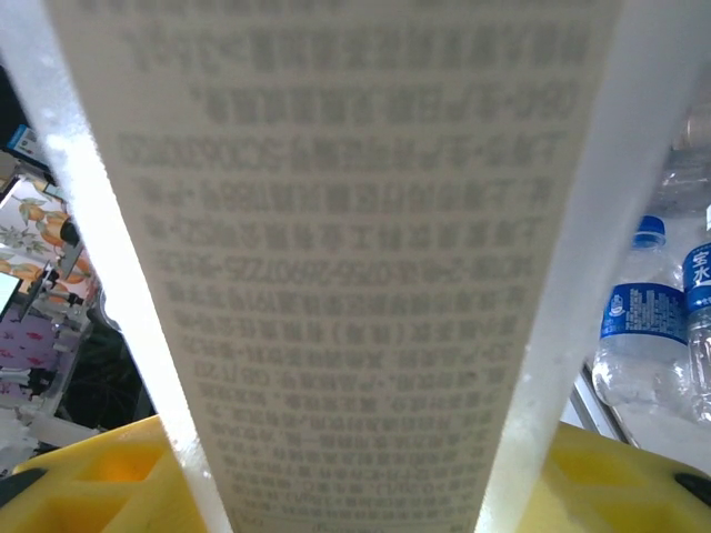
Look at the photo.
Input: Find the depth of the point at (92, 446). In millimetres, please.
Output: approximately 70 millimetres
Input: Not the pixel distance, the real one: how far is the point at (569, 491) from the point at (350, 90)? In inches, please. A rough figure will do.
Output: approximately 2 inches
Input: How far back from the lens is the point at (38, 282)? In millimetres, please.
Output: approximately 1973 millimetres
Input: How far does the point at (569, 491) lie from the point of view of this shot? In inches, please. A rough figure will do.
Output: approximately 2 inches
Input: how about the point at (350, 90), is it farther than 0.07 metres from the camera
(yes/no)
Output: no
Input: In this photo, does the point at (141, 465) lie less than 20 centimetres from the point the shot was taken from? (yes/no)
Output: yes
